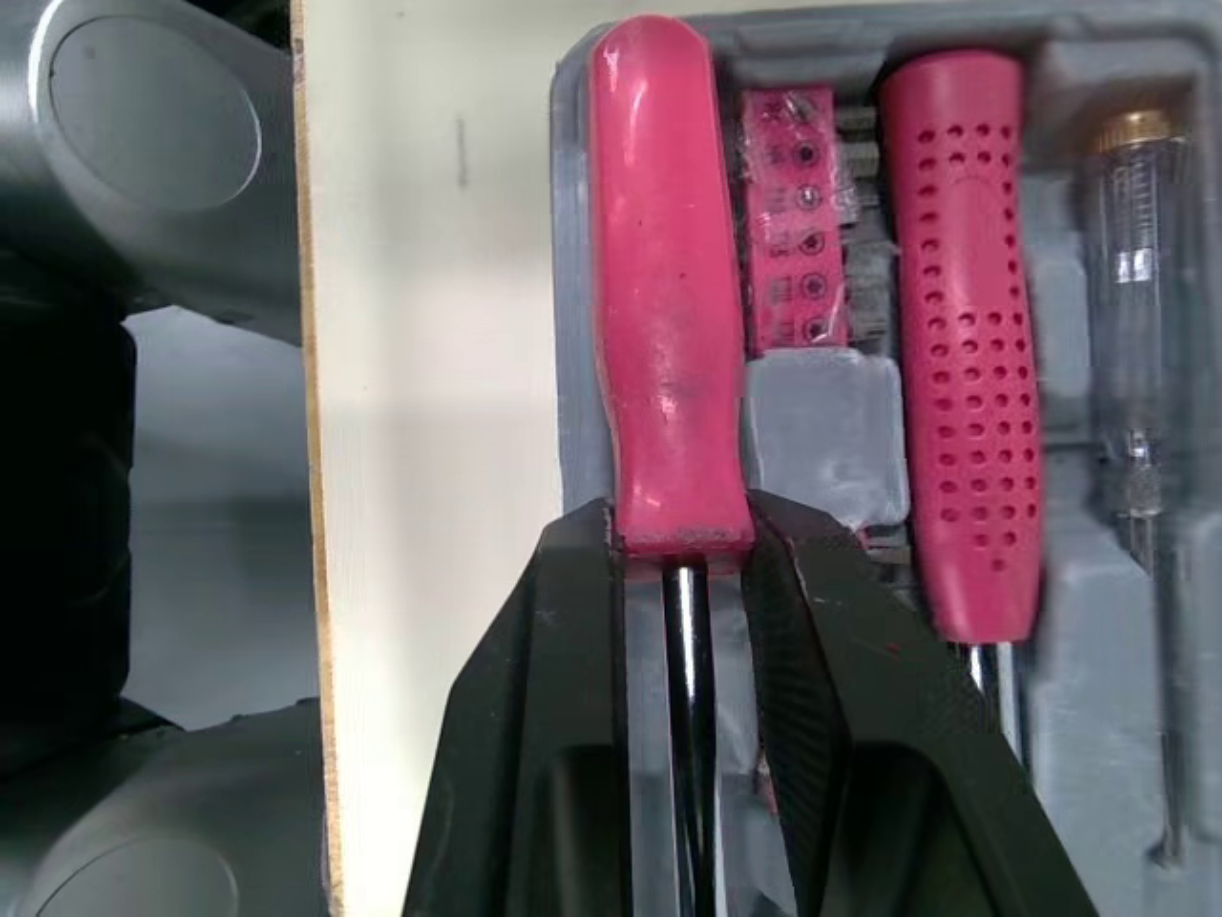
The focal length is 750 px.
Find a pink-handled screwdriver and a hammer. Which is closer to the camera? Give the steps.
Pink-handled screwdriver: at (667, 287), depth ≈ 9.4 cm
Hammer: at (965, 325), depth ≈ 12.0 cm
Comparison: 9.4 < 12.0
Closer: pink-handled screwdriver
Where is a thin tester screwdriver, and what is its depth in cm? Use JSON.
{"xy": [1137, 383], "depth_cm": 12.4}
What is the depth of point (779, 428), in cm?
11.8
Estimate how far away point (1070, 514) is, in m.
0.127
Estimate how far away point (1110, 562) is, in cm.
11.9
